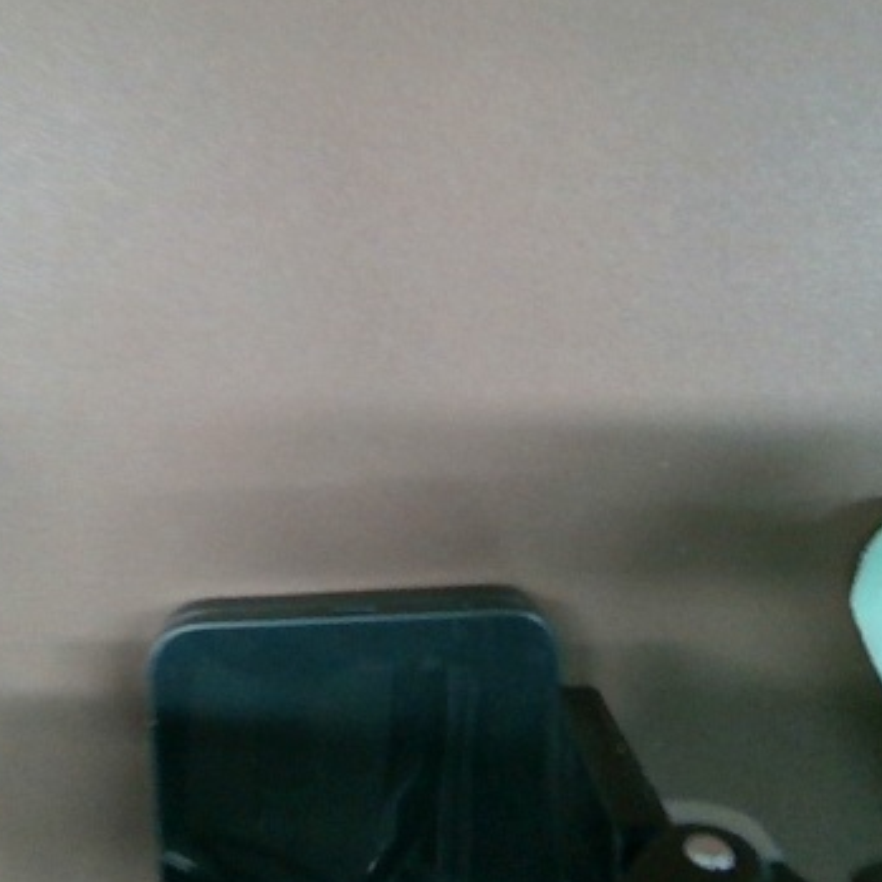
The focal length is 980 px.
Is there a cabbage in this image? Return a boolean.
False
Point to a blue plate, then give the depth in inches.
I can't see the blue plate here.
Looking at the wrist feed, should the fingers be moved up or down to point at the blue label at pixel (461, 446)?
I can't tell, because I don't see any blue label.
